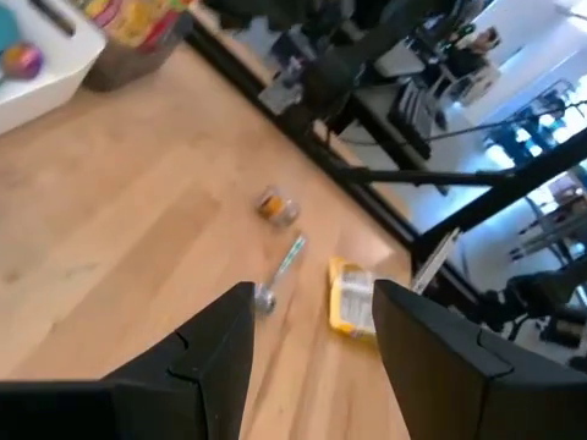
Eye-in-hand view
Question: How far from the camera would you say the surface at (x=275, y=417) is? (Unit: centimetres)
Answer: about 38.6 cm

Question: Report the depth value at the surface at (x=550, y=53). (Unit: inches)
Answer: about 180.7 in

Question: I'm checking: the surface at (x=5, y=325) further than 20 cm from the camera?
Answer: yes

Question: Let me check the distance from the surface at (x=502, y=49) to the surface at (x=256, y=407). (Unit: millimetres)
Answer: about 5454 mm

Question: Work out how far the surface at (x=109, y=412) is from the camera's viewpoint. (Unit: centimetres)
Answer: about 3.4 cm

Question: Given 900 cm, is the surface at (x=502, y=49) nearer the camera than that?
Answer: yes

